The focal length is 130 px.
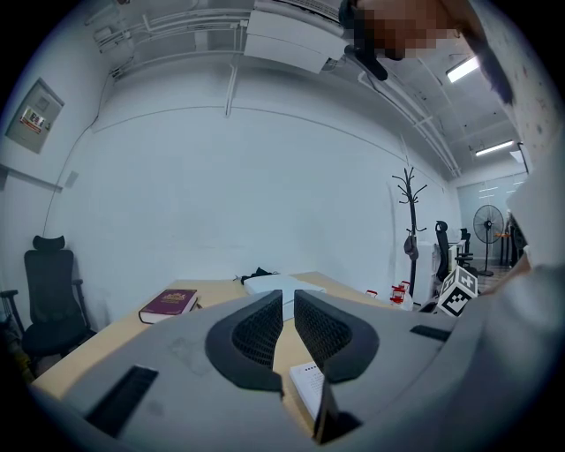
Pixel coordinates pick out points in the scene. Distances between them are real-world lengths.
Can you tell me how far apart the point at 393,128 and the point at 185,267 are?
3.280 meters

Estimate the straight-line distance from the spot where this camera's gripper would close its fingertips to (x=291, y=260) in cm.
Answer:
84.2

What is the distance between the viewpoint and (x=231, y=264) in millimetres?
810

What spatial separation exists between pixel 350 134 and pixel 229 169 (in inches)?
52.44

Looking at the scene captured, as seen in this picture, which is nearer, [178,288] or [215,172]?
[178,288]

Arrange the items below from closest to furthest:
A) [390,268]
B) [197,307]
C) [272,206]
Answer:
[197,307], [272,206], [390,268]

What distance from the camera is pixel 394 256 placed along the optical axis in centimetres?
128.2

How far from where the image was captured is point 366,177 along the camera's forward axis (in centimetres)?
121.9

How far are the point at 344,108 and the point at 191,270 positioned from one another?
2.271 m

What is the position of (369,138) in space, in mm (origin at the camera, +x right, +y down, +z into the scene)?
(1049, -1088, 1319)

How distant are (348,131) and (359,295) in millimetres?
1560

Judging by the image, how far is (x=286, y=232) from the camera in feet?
3.049

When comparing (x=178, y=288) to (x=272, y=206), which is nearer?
(x=178, y=288)

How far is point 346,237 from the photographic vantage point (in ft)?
3.536

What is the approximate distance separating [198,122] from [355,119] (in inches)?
67.40

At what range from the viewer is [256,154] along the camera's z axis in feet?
2.967

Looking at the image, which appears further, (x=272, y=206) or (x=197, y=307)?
(x=272, y=206)

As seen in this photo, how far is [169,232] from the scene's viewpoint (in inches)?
27.64

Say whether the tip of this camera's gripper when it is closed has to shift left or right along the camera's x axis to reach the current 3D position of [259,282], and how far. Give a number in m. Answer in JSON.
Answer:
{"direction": "left", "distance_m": 0.123}

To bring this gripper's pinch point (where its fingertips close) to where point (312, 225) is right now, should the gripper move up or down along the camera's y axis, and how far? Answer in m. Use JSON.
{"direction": "up", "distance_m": 0.053}

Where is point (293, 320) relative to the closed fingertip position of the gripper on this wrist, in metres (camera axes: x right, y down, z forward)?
(0.020, 0.258, 0.275)

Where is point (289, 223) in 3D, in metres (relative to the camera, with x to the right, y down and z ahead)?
(0.030, -0.012, 0.940)

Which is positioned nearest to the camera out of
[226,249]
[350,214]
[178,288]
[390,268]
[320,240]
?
[178,288]

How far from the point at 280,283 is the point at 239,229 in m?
0.453

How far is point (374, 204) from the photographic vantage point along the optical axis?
4.003 ft

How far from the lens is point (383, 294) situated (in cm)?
120.5

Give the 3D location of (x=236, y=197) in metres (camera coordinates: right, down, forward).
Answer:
(-0.324, -0.188, 0.847)
